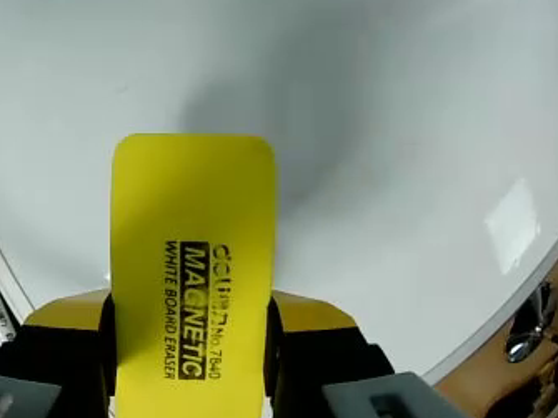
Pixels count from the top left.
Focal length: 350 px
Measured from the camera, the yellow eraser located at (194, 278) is 9.1 cm away.
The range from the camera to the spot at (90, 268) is 17.2 cm.
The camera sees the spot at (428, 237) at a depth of 20.0 cm.
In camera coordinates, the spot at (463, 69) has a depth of 19.2 cm.
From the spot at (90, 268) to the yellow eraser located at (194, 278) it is 11.4 cm.
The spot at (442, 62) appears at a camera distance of 18.9 cm.
